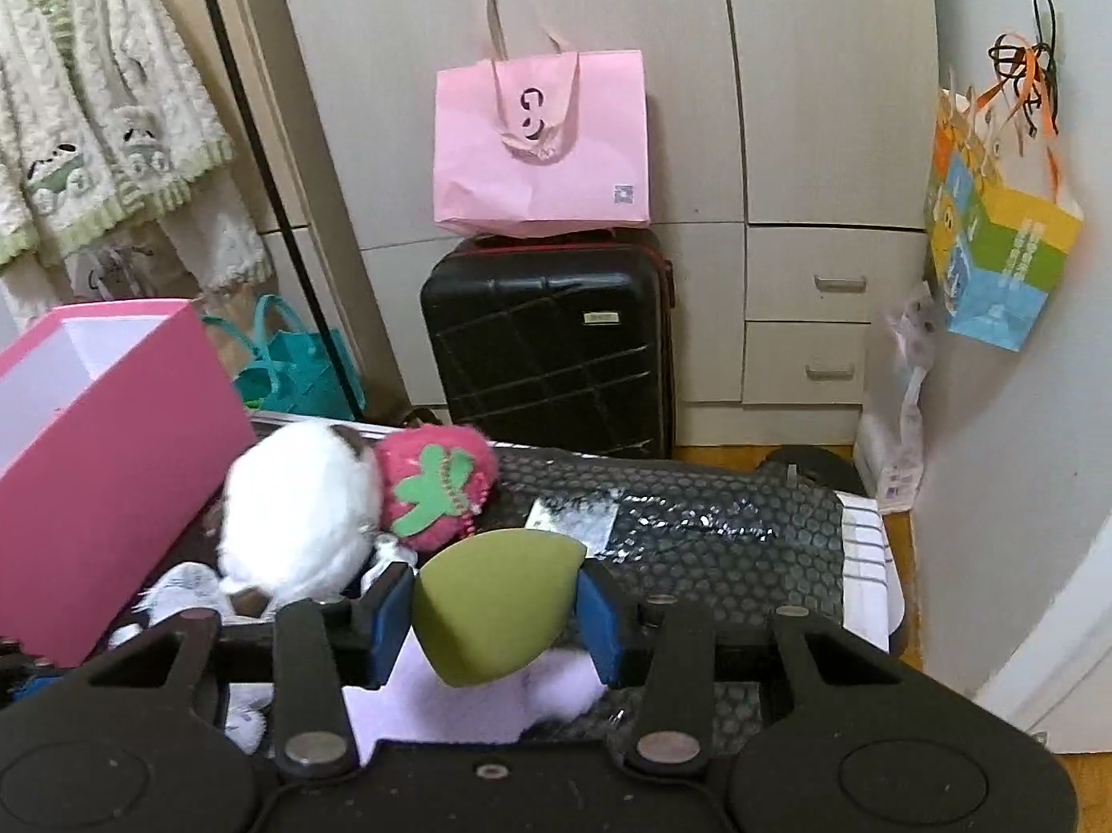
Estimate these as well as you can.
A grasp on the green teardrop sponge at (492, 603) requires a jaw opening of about 45 millimeters.
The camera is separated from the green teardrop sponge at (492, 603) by 139 millimeters.
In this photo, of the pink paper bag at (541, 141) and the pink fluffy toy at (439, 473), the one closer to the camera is the pink fluffy toy.
